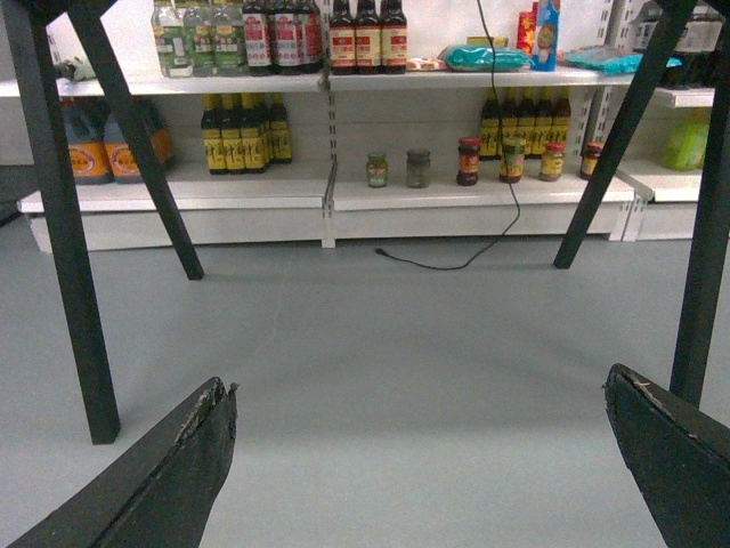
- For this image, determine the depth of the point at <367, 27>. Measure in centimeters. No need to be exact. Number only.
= 121
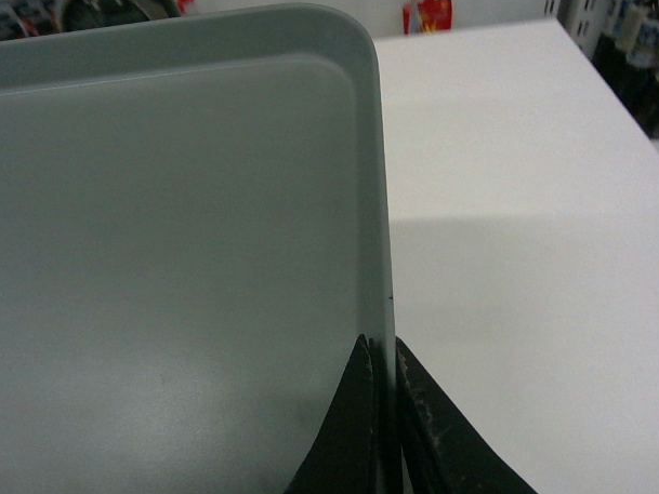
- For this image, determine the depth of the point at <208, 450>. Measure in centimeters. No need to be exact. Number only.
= 10
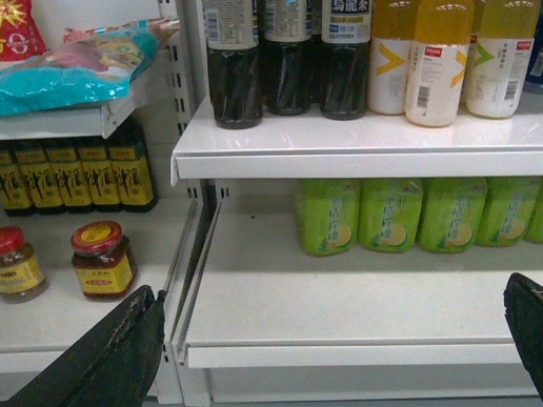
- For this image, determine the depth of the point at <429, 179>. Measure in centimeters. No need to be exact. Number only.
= 67
